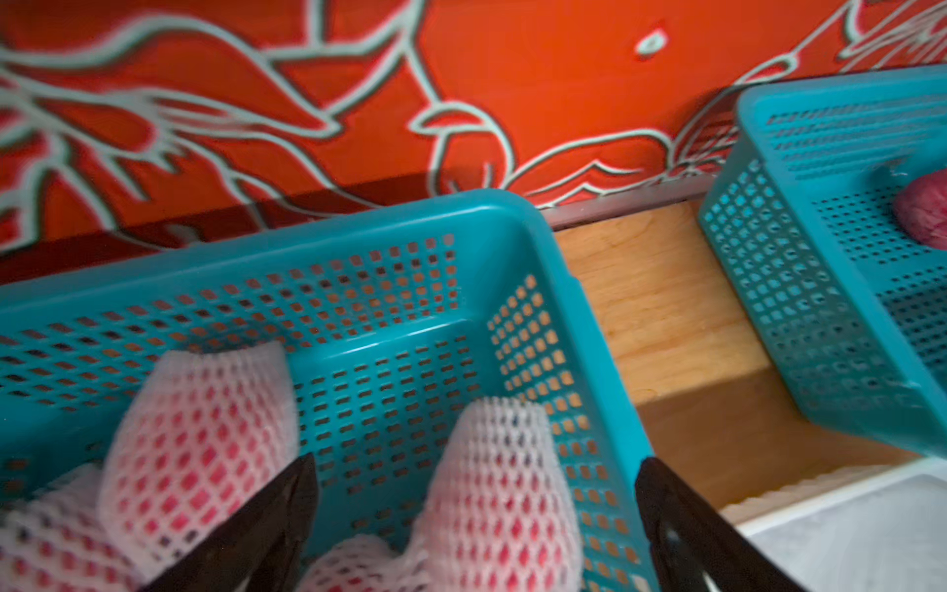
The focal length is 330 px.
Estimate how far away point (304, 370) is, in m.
0.241
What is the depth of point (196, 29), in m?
0.141
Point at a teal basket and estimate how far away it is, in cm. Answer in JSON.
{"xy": [840, 286], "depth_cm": 19.6}
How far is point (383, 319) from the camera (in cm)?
23.8
